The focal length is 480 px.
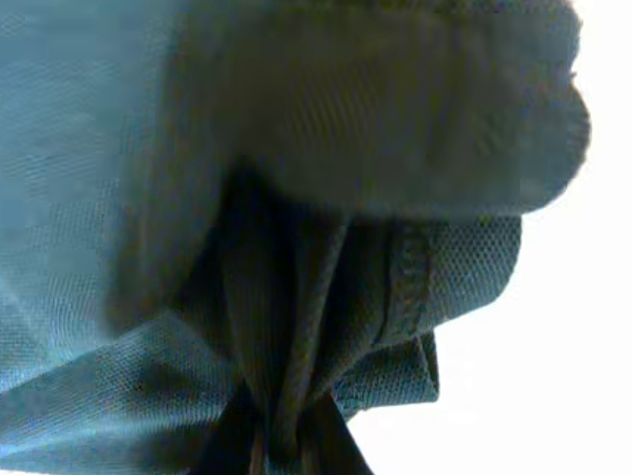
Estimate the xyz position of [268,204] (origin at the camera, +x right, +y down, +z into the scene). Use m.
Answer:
(-0.011, -0.008, 0.110)

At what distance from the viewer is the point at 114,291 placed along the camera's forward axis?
0.411 ft

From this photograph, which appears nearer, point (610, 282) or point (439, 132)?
point (439, 132)

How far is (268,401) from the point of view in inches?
3.35

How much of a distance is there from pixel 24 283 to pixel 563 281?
0.15 metres

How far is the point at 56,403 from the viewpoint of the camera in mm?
146

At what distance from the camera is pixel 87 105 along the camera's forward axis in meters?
0.11

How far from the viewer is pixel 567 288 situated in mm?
134

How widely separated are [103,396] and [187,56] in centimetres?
10.1

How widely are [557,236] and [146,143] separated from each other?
10.7 centimetres

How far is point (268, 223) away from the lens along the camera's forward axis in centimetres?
11.1

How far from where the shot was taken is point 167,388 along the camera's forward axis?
0.14m

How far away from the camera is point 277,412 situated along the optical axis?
86mm

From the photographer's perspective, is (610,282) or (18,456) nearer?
(610,282)

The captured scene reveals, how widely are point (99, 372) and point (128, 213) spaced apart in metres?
0.06

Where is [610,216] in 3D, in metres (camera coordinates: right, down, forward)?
(0.074, -0.005, 0.125)
